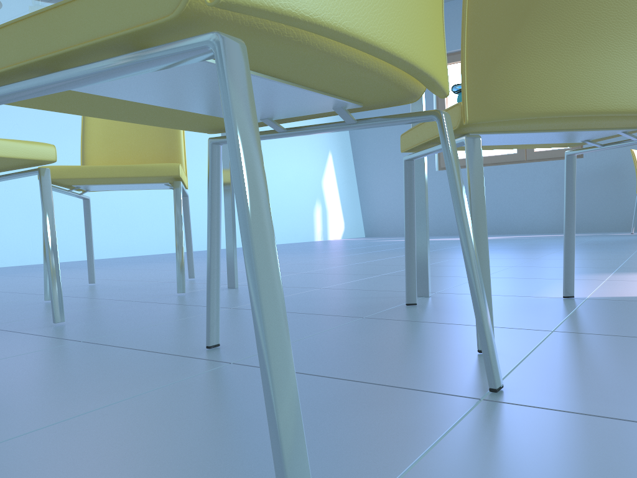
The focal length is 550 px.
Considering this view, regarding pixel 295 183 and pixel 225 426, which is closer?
pixel 225 426

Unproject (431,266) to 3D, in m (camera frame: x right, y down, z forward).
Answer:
(0.46, 0.11, 2.23)

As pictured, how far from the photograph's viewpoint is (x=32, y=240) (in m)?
3.42

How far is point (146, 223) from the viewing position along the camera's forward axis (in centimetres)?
410

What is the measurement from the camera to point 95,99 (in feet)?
1.98

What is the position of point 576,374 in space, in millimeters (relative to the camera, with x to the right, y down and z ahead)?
(308, 162, 660)

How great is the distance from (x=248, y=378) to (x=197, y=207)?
393cm

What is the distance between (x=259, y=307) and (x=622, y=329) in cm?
79

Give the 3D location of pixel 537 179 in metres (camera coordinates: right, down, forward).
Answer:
(2.18, -0.59, 5.49)

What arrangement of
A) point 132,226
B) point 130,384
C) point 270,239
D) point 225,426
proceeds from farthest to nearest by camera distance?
point 132,226 > point 130,384 > point 225,426 > point 270,239

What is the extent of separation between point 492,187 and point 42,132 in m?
4.21

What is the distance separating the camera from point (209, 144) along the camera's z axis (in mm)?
844

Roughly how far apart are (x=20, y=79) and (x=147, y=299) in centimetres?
108

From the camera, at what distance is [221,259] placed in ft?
10.5

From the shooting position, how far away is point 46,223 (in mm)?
1145

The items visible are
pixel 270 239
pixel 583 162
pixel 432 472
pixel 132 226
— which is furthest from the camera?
pixel 583 162

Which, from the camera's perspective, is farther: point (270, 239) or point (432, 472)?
point (432, 472)

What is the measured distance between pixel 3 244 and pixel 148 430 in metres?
3.25

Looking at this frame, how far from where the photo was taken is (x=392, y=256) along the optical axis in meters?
2.89

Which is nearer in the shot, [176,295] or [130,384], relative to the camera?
[130,384]

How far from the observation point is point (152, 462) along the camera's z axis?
46 cm

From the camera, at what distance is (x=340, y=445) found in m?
0.48

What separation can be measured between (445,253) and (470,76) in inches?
90.3
